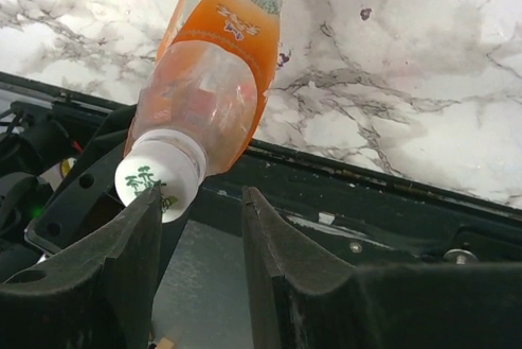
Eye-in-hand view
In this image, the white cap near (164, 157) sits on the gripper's left.
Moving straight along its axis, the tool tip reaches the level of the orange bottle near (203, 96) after 4 cm.
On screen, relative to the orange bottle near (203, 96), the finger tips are lower.
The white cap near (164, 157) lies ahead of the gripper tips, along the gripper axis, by 1 cm.
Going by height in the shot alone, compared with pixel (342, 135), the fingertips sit lower.
